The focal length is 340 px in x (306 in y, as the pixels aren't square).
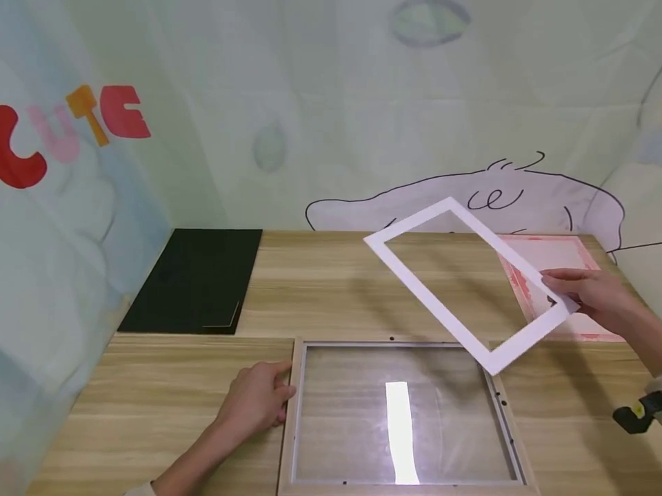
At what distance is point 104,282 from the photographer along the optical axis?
569mm

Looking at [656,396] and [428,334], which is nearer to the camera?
[656,396]

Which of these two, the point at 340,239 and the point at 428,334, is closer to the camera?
the point at 428,334

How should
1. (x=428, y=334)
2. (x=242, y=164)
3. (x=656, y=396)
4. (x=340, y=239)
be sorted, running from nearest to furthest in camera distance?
(x=656, y=396)
(x=428, y=334)
(x=242, y=164)
(x=340, y=239)

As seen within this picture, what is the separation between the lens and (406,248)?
2.542ft

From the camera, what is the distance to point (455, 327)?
48.2 centimetres

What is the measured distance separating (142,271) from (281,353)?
0.33 m

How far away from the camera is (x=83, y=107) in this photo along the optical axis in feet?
1.69

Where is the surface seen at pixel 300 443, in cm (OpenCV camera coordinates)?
(-4.2, 29.4, 45.8)

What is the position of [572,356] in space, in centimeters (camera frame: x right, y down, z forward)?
(41.3, 20.6, 57.0)

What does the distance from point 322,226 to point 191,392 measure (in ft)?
1.46

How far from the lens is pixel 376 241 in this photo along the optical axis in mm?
573

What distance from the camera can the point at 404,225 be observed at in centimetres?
59.6

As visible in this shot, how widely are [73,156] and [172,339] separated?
34.8cm

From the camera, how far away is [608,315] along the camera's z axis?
0.47 metres

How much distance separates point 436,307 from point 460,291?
202 mm

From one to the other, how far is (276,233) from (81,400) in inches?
18.25

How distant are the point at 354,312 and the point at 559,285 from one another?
1.101 feet

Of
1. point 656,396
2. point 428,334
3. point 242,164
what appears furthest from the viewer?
point 242,164

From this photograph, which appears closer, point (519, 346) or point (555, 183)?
point (519, 346)

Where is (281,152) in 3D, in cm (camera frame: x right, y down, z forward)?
(-9.3, -20.2, 64.2)

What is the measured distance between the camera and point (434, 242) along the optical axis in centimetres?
78.0

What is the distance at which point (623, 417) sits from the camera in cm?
42.1
